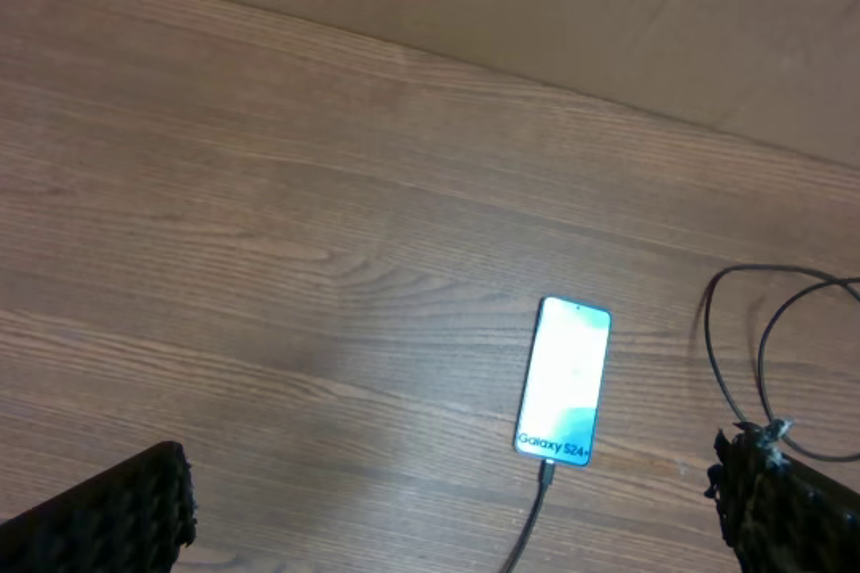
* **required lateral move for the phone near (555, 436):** right
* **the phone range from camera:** 499 mm
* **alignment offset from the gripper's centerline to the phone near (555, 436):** right by 110 mm; down by 277 mm
